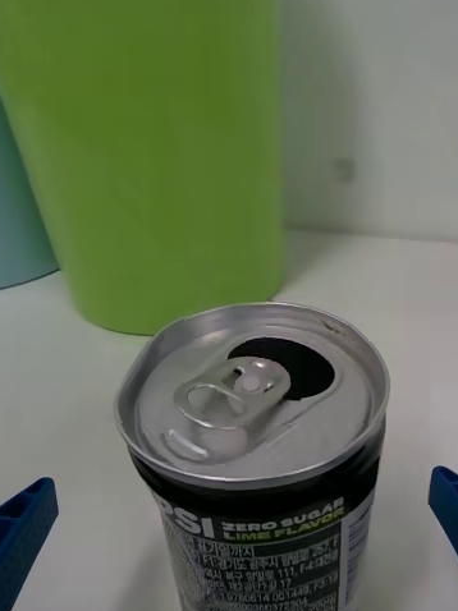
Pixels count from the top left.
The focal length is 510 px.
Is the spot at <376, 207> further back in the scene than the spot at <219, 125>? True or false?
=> true
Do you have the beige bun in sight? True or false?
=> false
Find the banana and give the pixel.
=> I can't answer that: there isn't a banana in the photo.
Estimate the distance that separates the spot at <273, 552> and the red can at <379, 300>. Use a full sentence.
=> I can't see the red can here.
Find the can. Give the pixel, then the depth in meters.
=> <264, 570>, 0.086 meters
